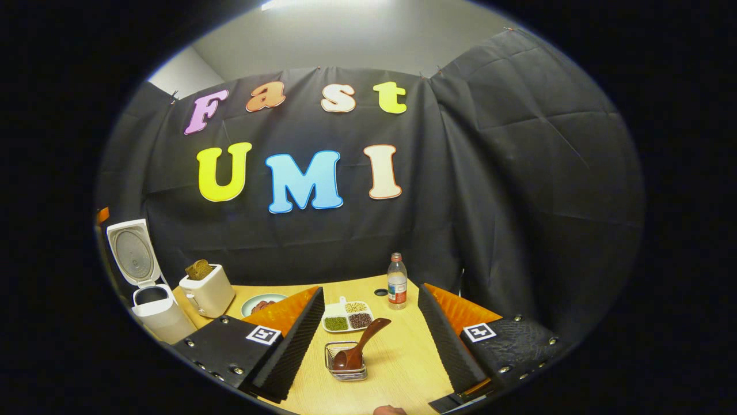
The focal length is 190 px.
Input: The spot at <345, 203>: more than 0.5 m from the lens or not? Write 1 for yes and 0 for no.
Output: 1
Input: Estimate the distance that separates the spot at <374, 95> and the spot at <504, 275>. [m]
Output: 1.249 m
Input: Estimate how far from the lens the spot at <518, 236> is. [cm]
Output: 54.7 cm
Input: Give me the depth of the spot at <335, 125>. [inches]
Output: 33.2 in
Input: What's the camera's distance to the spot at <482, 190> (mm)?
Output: 705 mm
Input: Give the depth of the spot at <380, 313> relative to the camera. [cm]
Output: 50.4 cm
